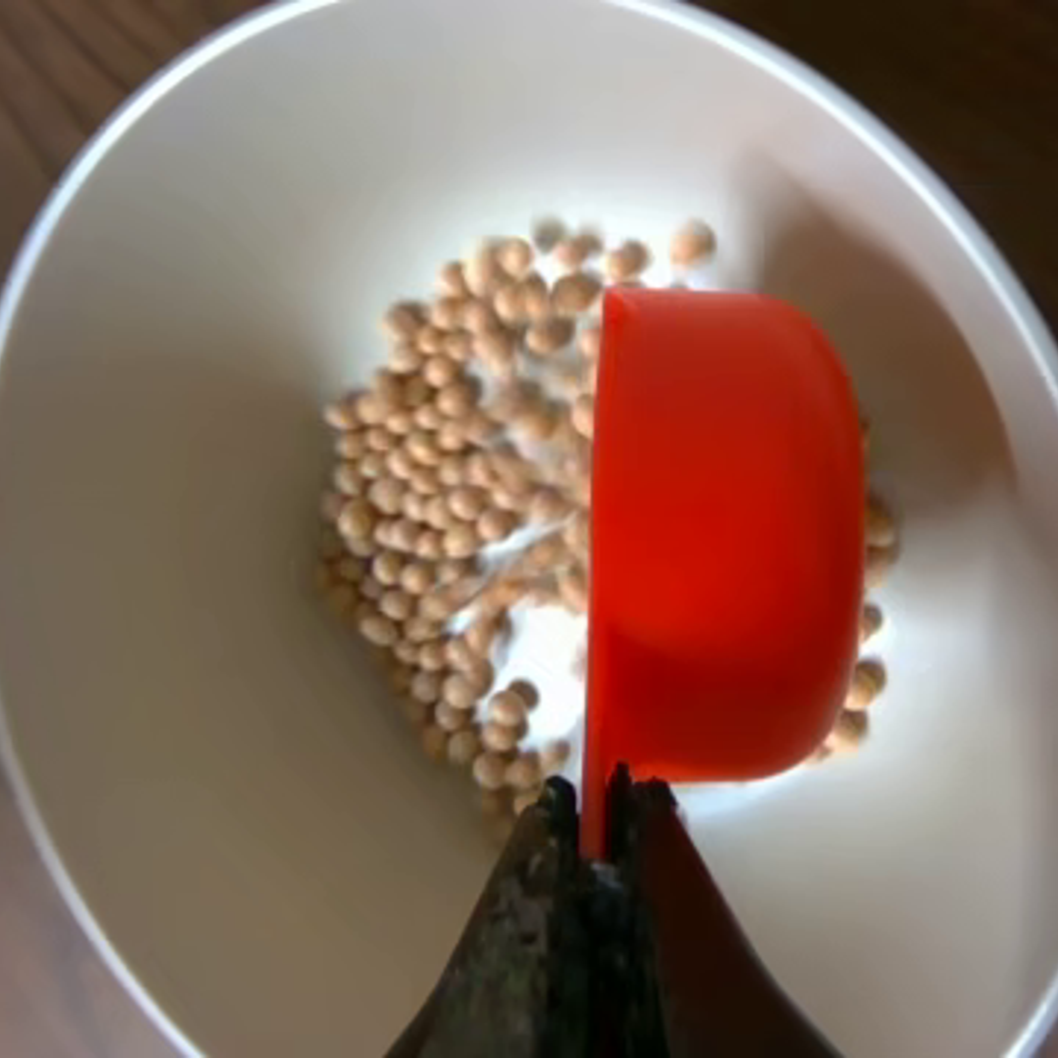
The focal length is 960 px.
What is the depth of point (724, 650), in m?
0.096
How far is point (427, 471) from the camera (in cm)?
18.6
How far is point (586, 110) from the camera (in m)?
0.122
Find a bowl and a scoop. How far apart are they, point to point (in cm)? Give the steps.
Bowl: pixel (362, 133), depth ≈ 13.6 cm
Scoop: pixel (730, 454), depth ≈ 9.7 cm
Gap in the image plane ≈ 6.7 cm
Depth gap = 13.6 - 9.7 = 3.9 cm
Distance = √(gap in the image plane² + depth gap²) = √(6.7² + 3.9²) = 7.8 cm
